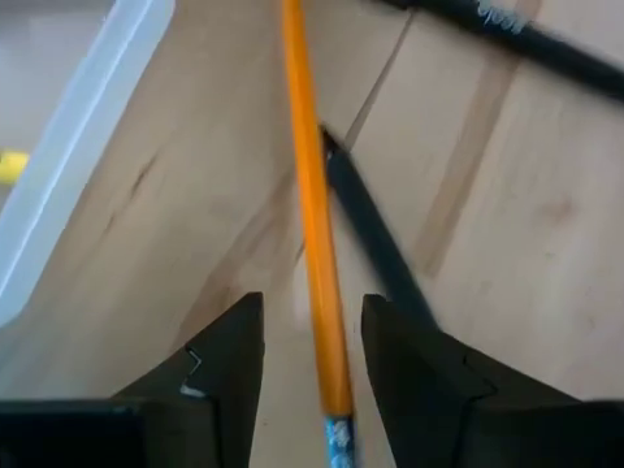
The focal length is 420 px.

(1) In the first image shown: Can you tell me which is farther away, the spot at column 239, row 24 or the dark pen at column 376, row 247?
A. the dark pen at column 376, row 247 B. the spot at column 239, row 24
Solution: B. the spot at column 239, row 24
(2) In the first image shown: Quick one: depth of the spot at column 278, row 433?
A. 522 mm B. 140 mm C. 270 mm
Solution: B. 140 mm
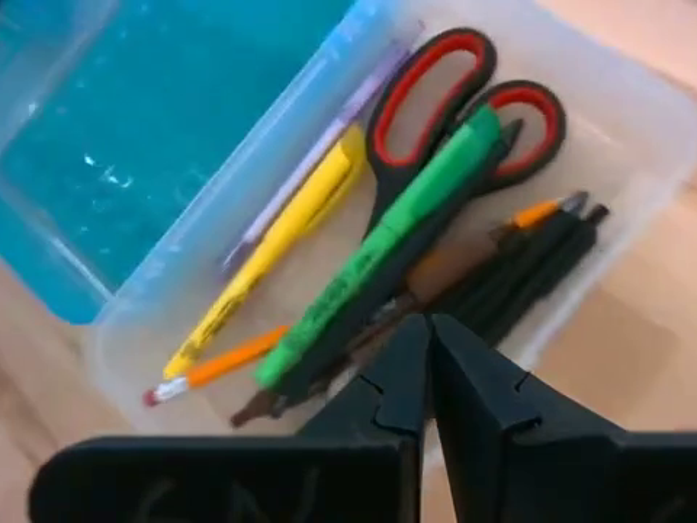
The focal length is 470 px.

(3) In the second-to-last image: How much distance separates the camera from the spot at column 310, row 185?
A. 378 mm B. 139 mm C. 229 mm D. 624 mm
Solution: B. 139 mm
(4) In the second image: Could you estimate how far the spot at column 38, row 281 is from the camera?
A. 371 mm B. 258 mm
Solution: B. 258 mm
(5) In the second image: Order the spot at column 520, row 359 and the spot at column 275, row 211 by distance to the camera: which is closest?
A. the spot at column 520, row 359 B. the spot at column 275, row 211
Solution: A. the spot at column 520, row 359
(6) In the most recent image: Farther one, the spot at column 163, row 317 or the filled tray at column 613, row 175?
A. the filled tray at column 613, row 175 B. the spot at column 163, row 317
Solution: B. the spot at column 163, row 317
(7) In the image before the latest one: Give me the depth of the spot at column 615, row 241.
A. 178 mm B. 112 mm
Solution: A. 178 mm
